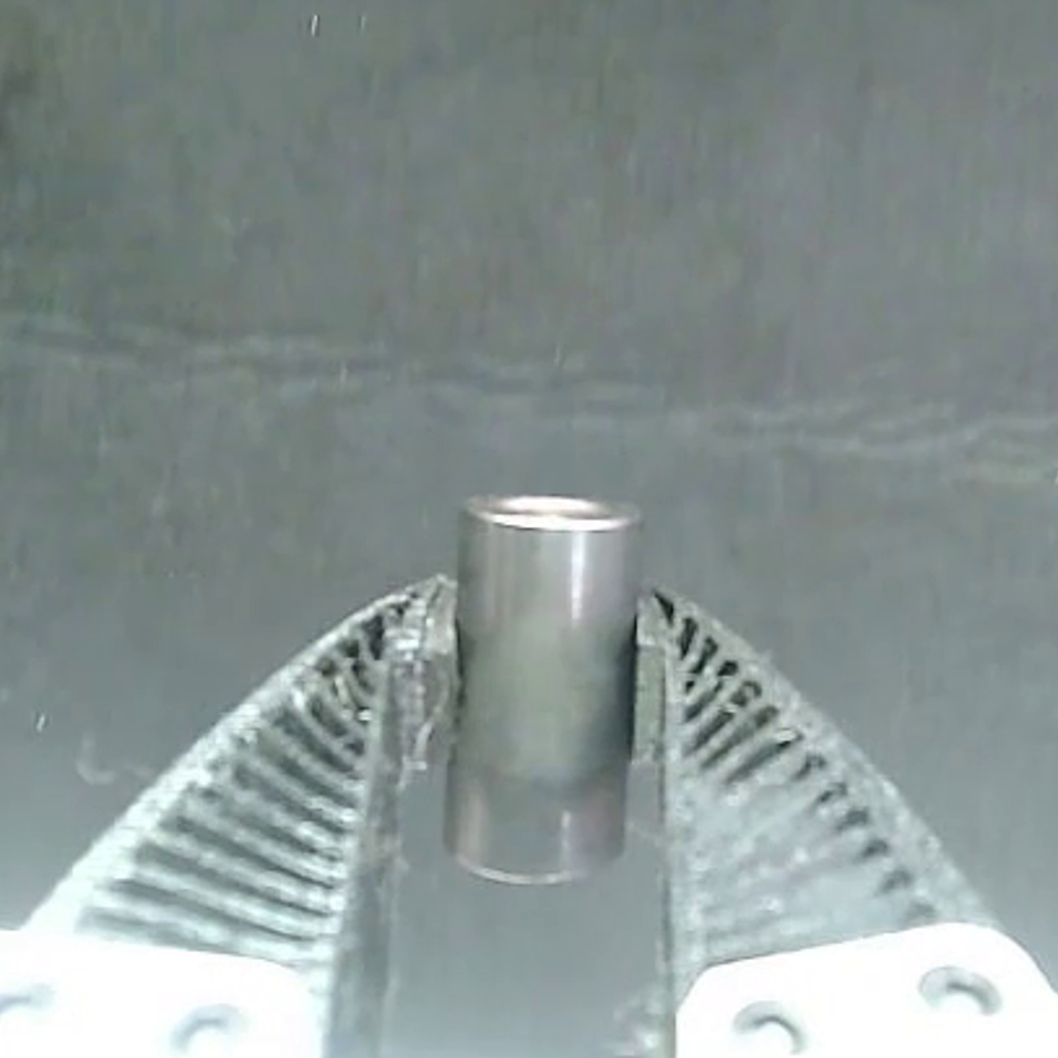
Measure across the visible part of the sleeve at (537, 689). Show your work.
Real size ~ 1.9 cm
Edges: (461, 687), (635, 693)
Size in the image = sqrt((635 - 461)**2 + (693 - 687)**2) = 174 px
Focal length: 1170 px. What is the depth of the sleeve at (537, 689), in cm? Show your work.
Distance = focal length * real size / size in the image = 1170 * 1.9 / 174 = 12.8 cm
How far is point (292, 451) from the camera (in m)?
0.274
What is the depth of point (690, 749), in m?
0.104
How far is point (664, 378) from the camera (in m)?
0.287
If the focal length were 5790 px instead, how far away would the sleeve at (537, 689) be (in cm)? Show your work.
Distance = focal length * real size / size in the image = 5790 * 1.9 / 174 = 63.2 cm
